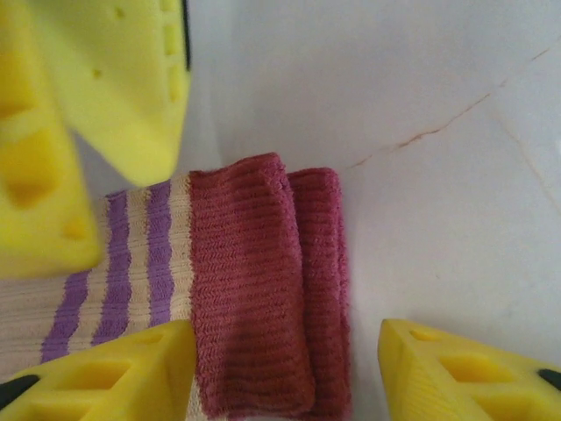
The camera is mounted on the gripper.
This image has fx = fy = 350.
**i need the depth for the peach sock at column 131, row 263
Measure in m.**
approximately 0.128m

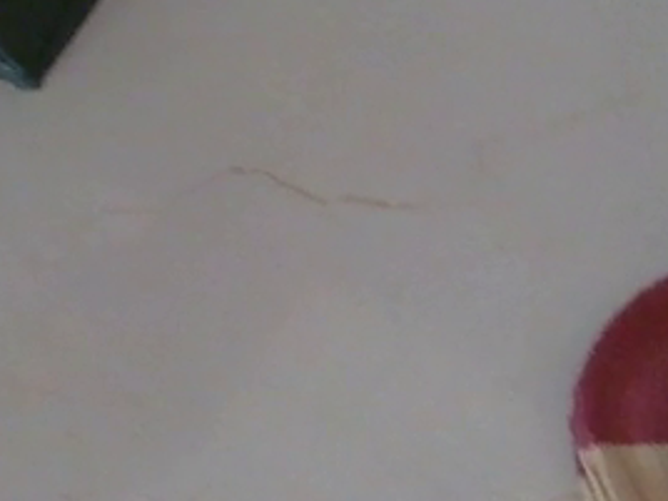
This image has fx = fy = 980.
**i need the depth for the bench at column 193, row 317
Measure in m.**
approximately 0.331m

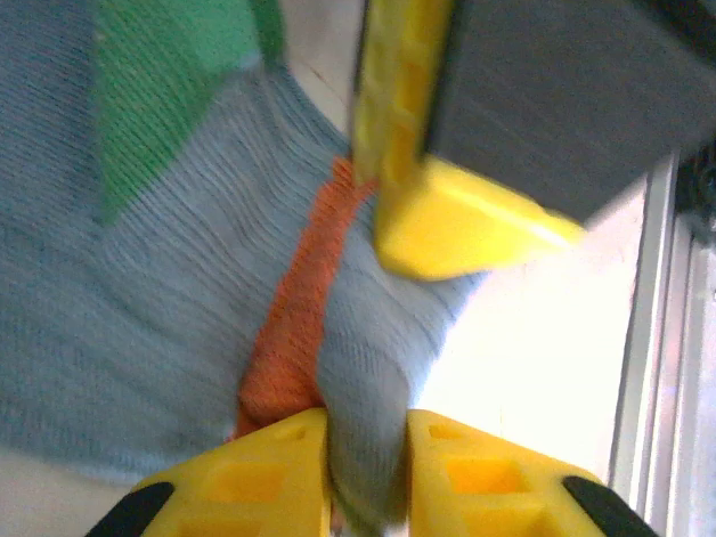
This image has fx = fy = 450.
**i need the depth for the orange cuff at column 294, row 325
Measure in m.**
approximately 0.094m

